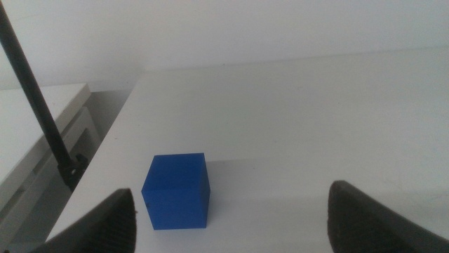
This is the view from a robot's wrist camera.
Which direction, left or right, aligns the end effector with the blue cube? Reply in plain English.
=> Left, I think.
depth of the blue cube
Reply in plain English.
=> The blue cube sits about 253mm away.
